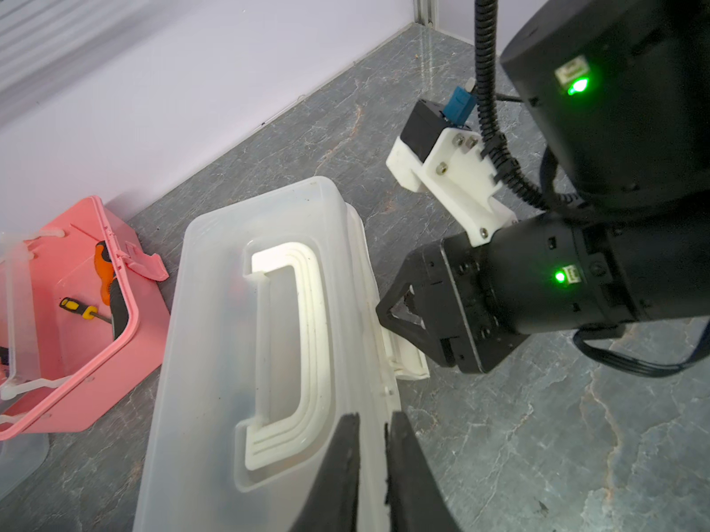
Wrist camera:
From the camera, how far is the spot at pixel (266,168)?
Depth: 48.5 cm.
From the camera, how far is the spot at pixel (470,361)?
Depth: 14.4 cm.
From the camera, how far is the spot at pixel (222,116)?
Depth: 53.0 cm.
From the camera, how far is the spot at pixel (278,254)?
Depth: 21.6 cm.
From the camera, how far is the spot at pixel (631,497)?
Depth: 21.0 cm.
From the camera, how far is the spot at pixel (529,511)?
Depth: 22.1 cm.
